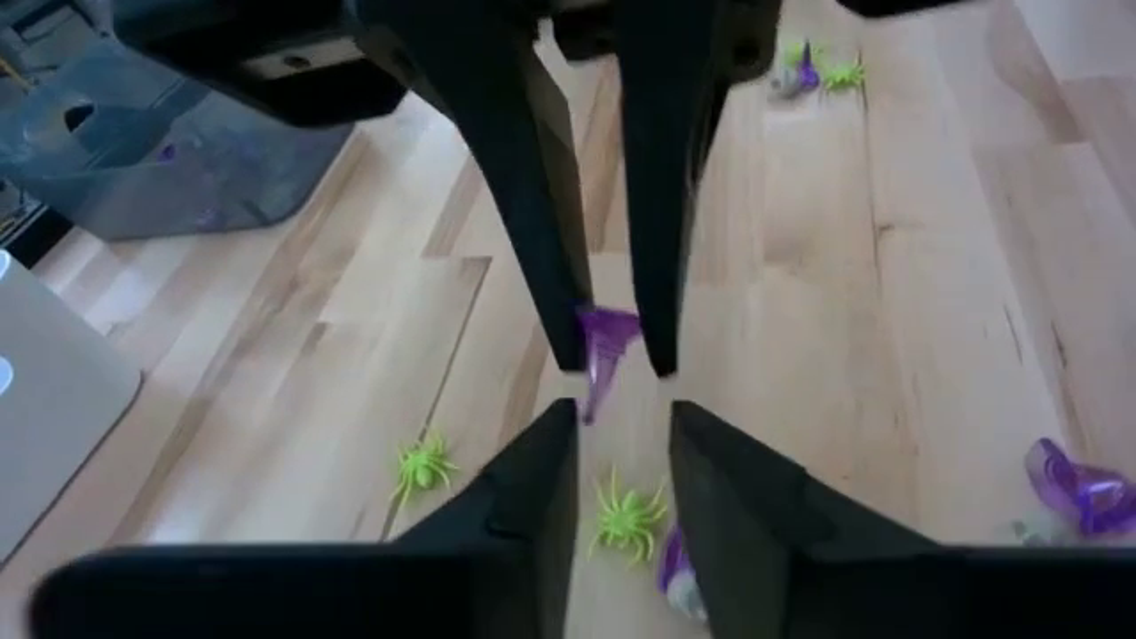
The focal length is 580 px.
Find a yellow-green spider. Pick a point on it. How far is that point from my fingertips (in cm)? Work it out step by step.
Where the fingertips would meet: pixel (626, 425), depth ≈ 11.0 cm
Yellow-green spider: pixel (629, 515), depth ≈ 19.2 cm
Forward = object depth - fingertip depth = 19.2 - 11.0 = 8.2 cm
Right of the fingertips ≈ 0.9 cm
Down from the fingertips ≈ 4.5 cm
Distance = √(forward² + right² + down²) = √(8.2² + 0.9² + 4.5²) = 9.4 cm
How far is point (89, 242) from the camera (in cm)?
40.6
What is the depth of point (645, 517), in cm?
19.1
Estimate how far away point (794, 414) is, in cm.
20.2
